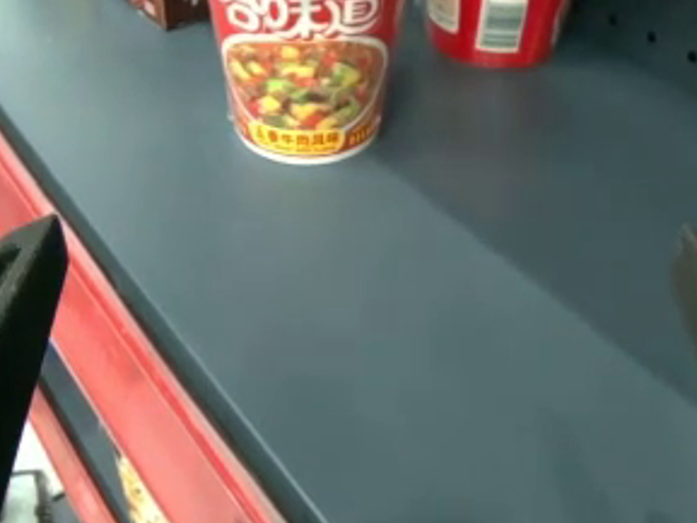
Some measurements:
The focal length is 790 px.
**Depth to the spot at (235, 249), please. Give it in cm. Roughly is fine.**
It's about 32 cm away.

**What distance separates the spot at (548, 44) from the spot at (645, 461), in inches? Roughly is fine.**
roughly 10 in

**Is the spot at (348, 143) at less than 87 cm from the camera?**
yes

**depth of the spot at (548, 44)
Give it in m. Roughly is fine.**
0.43 m, roughly.

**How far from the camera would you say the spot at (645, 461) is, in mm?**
About 251 mm.

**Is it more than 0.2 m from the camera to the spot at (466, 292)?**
yes

